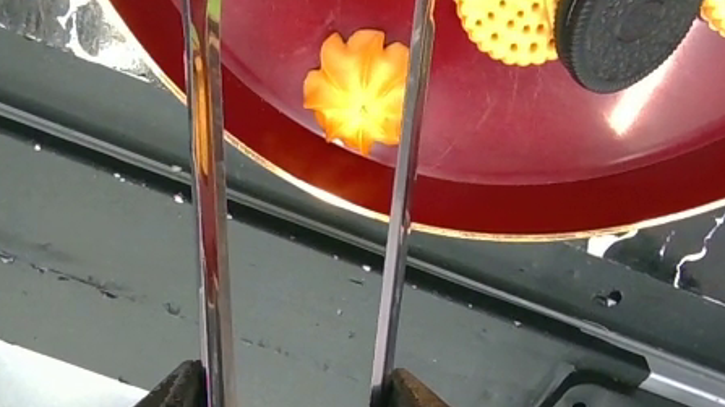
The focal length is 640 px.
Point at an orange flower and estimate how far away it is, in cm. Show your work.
Location: (356, 86)
Edges: (347, 148), (361, 29)
Size in pixels = sqrt((361 - 347)^2 + (148 - 29)^2) = 120 px
Physical size: about 4.1 cm
Distance = focal length * physical size / size in pixels = 640 * 4.1 / 120 = 21.9 cm
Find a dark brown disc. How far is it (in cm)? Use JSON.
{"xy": [630, 2], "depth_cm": 17.9}
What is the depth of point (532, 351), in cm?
29.2
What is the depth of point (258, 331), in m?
0.30
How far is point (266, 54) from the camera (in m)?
0.23
